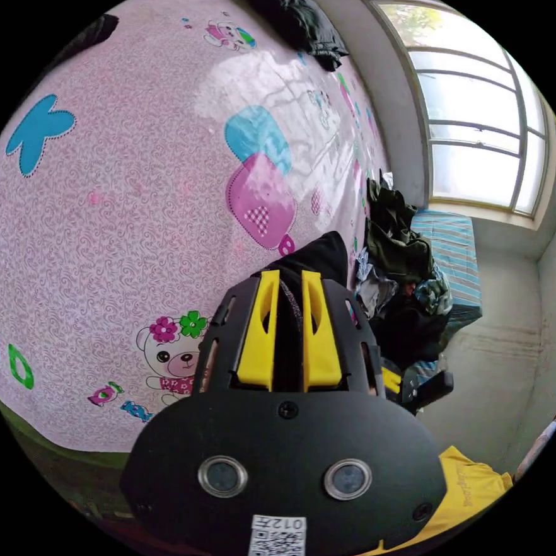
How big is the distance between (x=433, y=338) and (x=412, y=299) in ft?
1.073

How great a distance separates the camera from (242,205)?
0.200 m

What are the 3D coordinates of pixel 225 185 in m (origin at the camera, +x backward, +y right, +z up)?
(-0.178, -0.059, 0.103)

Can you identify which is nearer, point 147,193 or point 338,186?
point 147,193

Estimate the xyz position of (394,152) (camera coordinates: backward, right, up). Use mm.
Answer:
(-1153, 1050, 1136)

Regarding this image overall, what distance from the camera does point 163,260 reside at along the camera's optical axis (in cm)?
14.2

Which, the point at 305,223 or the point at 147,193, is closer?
the point at 147,193

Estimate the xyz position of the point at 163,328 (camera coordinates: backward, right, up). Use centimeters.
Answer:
(-14.9, -11.2, -4.9)

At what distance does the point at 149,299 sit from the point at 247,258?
12.3 centimetres

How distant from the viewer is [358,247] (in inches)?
23.37

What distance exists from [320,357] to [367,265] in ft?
2.122

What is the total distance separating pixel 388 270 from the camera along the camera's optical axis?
65.0cm

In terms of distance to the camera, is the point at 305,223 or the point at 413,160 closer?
the point at 305,223

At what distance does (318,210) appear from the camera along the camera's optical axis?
33.8 cm

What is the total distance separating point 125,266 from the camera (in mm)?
115

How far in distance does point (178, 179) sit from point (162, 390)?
21.8cm

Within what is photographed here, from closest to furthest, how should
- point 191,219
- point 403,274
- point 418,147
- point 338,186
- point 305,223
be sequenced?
point 191,219 < point 305,223 < point 338,186 < point 403,274 < point 418,147

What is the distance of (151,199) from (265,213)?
14.4 cm

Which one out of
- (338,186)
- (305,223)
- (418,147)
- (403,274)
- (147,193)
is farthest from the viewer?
(418,147)

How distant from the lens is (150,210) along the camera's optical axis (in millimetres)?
125

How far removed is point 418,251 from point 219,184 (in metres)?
0.807

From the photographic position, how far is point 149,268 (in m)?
0.133

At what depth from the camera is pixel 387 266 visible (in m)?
0.643
